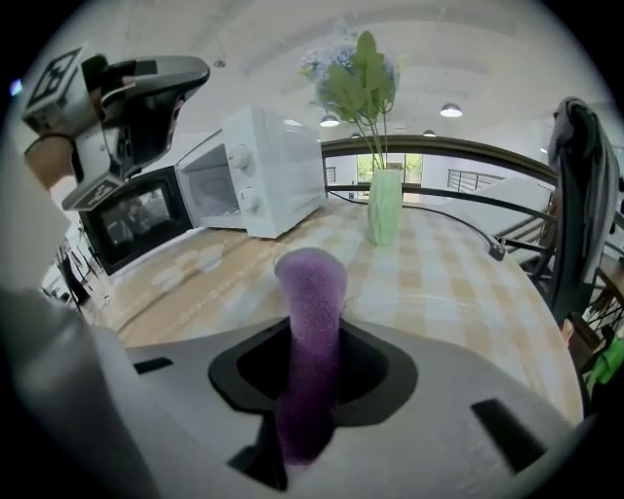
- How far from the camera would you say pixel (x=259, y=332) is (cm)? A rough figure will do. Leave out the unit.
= 8
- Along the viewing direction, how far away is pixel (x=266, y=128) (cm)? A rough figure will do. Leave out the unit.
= 20
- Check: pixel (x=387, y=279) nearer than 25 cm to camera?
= yes
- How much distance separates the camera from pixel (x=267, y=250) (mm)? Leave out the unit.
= 267
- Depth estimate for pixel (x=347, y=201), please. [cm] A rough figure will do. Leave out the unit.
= 56
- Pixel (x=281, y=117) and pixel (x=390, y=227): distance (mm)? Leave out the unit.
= 290
